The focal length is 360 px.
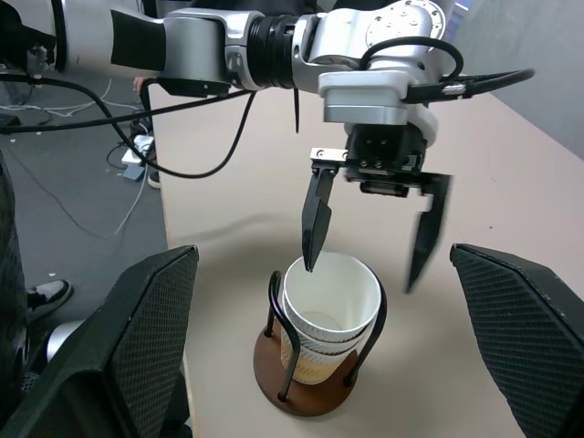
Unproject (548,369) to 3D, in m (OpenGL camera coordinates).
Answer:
(0.047, -0.026, -0.066)

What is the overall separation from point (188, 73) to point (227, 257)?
0.204 metres

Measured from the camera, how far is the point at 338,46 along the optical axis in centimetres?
26.7

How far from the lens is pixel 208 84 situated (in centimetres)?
32.8

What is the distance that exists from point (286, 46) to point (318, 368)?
0.854ft

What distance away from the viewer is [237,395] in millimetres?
326

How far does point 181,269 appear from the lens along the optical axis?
0.289ft

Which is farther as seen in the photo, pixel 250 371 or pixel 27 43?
pixel 250 371

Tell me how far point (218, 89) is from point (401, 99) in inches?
7.54

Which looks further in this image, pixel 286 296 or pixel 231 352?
pixel 231 352

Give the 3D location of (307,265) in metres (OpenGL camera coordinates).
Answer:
(0.014, -0.032, -0.270)

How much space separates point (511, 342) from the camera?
0.249ft

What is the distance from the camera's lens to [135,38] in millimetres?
292

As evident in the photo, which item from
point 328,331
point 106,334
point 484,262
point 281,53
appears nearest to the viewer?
point 106,334

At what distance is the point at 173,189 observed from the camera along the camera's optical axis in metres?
0.503

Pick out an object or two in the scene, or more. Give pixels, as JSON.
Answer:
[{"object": "black wire cup holder", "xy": [294, 351]}]

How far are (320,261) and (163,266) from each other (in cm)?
22.2

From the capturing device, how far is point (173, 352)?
8.1 cm
